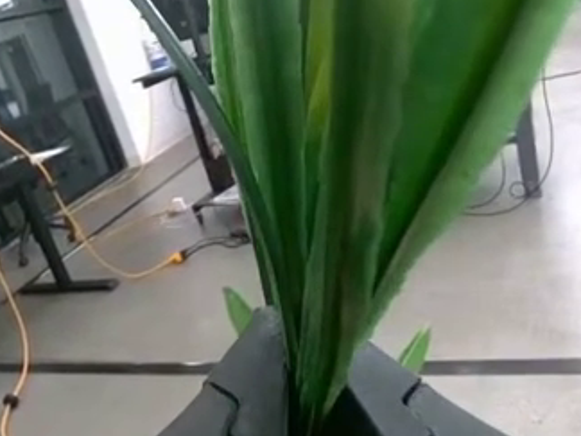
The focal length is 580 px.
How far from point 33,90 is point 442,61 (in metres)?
5.49

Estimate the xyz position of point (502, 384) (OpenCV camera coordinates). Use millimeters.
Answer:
(626, 495, 1747)

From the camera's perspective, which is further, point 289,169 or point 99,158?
point 99,158

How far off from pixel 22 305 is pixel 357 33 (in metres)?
3.58

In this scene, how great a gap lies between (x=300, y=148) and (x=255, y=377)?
1.21 inches

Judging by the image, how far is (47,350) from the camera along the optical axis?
2.66 metres

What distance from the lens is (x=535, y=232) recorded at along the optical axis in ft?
8.37

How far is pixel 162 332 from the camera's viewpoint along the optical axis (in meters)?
2.57

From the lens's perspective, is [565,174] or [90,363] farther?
[565,174]

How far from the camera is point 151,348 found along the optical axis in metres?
2.46

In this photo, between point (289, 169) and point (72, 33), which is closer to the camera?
point (289, 169)

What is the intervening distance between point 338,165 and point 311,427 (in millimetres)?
39

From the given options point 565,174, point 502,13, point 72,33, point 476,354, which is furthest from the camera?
point 72,33

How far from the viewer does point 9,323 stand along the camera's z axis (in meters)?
3.06

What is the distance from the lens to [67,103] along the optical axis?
5.26m

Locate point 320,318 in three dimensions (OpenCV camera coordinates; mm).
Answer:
(4, 14, 80)

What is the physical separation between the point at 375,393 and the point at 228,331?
2433 millimetres

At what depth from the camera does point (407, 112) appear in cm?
7.4

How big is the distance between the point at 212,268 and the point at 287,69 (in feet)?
10.05

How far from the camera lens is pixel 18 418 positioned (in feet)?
7.18

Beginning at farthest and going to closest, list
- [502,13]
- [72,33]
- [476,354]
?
1. [72,33]
2. [476,354]
3. [502,13]

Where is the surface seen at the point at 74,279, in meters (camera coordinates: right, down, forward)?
(-1.297, 0.366, 3.389)

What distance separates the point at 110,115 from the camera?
18.272 feet
